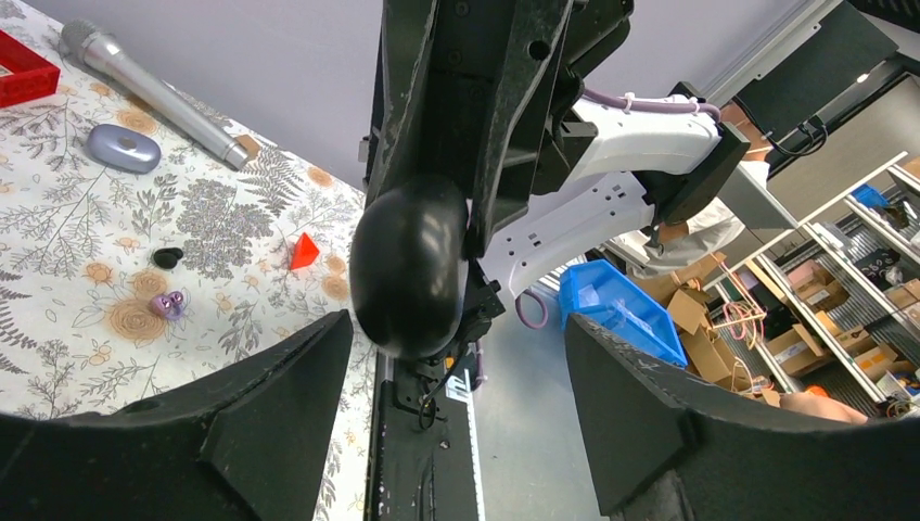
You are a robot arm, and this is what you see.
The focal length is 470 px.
distance gripper fingertips→the small red triangle? In m, please. 0.449 metres
What lateral correction lines the TCP up with the purple earbud at pixel <166, 304>? In m, please. left 0.263 metres
What's the camera's distance to the purple earbud at pixel <166, 304>? In m, please. 0.414 metres
How far ahead of your fingertips is the black earbud at pixel <167, 257>, counting only the way the gripper faces? In m, please. 0.212 metres
Compared with the jaws, is the black earbud at pixel <167, 257> on the left or the right? left
